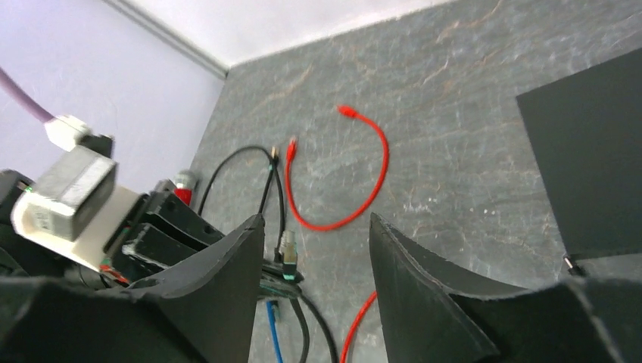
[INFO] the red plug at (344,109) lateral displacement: 3.9 centimetres to the right
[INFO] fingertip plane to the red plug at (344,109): 32.5 centimetres
